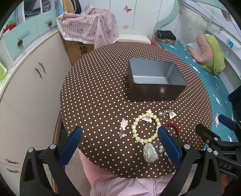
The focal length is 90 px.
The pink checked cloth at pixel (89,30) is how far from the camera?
Close to 660 millimeters.

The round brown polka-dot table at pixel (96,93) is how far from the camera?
Close to 247 millimeters.

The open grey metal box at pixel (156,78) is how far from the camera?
Close to 284 millimeters.

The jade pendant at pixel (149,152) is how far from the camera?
Close to 164 millimeters.

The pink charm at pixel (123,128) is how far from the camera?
Close to 196 millimeters.

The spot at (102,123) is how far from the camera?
Close to 204 millimeters.

